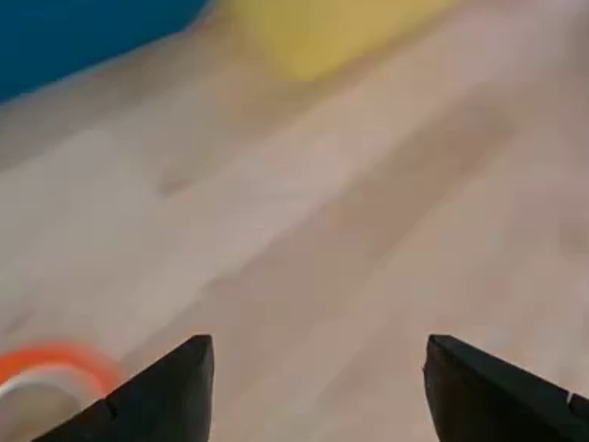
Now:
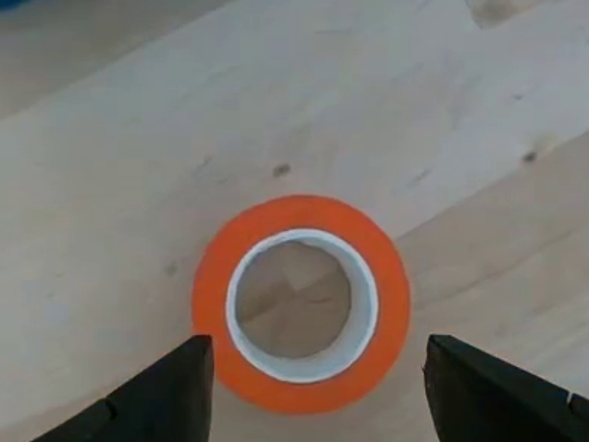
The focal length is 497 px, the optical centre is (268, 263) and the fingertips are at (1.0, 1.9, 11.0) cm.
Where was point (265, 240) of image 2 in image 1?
[7, 386]
